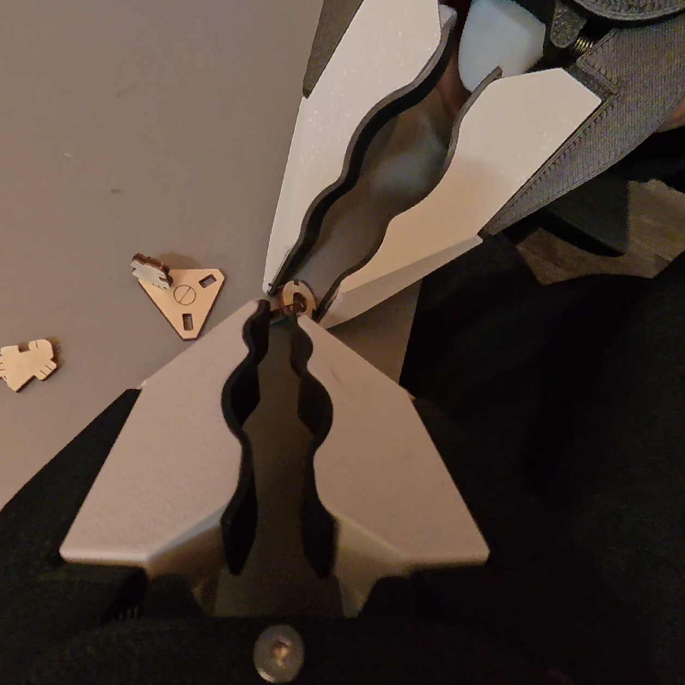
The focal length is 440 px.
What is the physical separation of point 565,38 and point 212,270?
0.118 meters

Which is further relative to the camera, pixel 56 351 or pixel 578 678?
pixel 56 351

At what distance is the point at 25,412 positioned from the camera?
119 millimetres

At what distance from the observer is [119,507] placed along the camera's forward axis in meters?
0.066

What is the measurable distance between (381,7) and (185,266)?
0.319 ft

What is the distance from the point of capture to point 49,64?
0.156 meters

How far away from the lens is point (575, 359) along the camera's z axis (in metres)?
0.187

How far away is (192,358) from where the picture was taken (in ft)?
0.340

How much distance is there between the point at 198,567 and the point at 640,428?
14.6 cm

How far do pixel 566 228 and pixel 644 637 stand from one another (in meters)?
0.295

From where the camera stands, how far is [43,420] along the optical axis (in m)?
0.120

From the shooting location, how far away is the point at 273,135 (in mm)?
190

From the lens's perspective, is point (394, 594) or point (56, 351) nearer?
point (394, 594)

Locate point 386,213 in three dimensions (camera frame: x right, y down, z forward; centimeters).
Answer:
(1.7, -5.7, 20.3)

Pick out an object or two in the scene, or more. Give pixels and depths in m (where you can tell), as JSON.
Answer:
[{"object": "triangular wooden plate", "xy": [186, 294], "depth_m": 0.149}, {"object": "ring", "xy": [295, 295]}]

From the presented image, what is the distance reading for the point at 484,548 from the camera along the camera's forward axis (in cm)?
6.8

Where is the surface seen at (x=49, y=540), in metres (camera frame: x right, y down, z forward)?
(-0.045, 0.030, 0.060)
